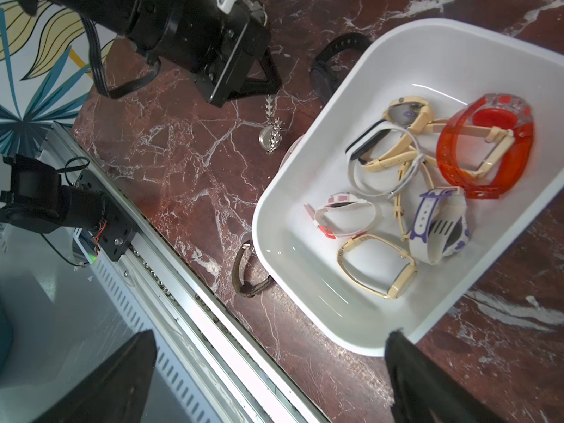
**Question:** How far away is the black watch located at column 332, row 55 from the hand's fingertips?
**Answer:** Approx. 30.7 centimetres

**Question:** What forward advance puts the fingertips level with the metal rail located at column 189, row 293?
**Answer:** Approx. 18.7 centimetres

**Question:** Distance-wise, which is closer to the fingertips: the white storage box located at column 446, row 62 or the brown-strap watch located at column 244, row 270?
**Answer:** The brown-strap watch

**Question:** What left-right shift would put the TCP in line with the metal rail located at column 189, row 293?
**Answer:** Left 10.8 centimetres

